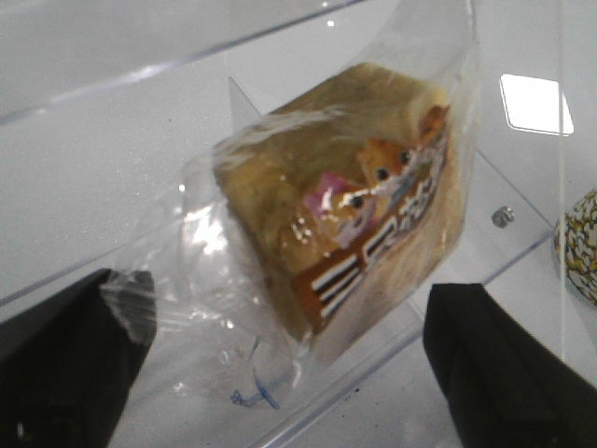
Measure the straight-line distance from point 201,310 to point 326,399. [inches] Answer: around 5.2 inches
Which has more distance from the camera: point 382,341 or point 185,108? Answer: point 185,108
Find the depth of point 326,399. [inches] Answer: around 10.1 inches
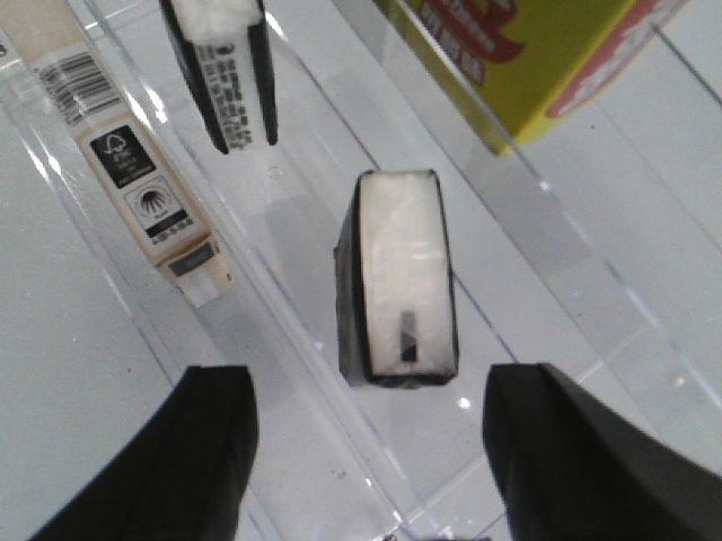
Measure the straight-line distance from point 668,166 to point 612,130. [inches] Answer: around 1.6 inches
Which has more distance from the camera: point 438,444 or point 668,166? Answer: point 668,166
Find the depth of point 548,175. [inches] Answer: around 12.8 inches
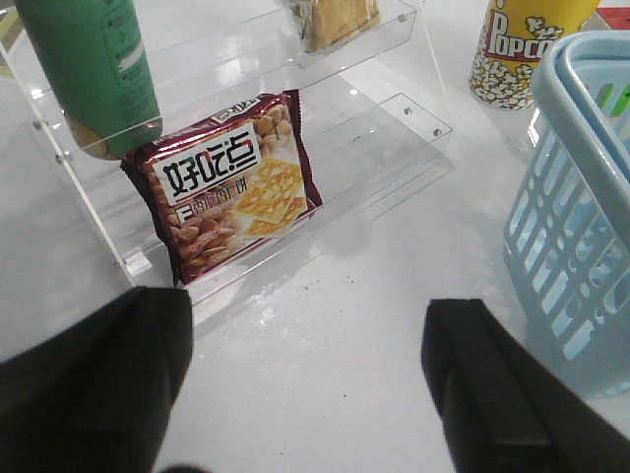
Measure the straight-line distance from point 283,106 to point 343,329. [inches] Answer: around 7.3 inches
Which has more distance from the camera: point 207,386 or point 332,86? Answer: point 332,86
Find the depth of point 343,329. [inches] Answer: around 15.5 inches
